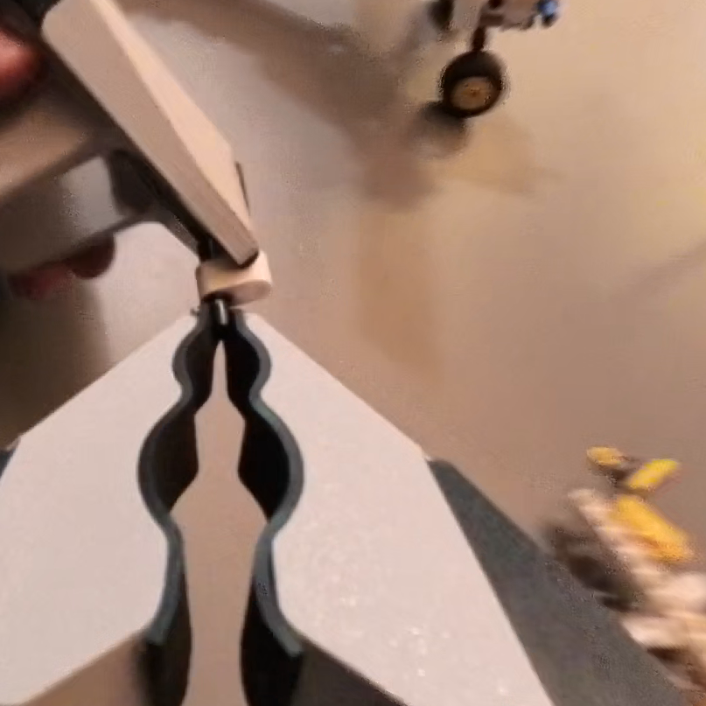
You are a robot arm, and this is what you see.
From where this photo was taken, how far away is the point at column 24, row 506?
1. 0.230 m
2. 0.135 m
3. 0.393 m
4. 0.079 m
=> 4.
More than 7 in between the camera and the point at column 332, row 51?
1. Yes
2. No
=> 1.
